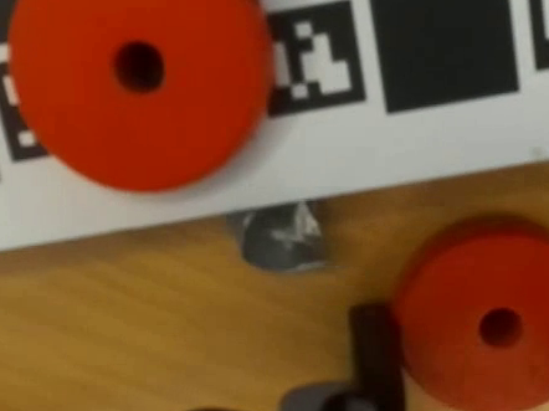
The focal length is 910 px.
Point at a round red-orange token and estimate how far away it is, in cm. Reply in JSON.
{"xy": [140, 35], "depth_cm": 12.3}
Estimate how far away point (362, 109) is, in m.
0.136
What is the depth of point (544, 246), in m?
0.152
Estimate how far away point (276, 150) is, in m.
0.138
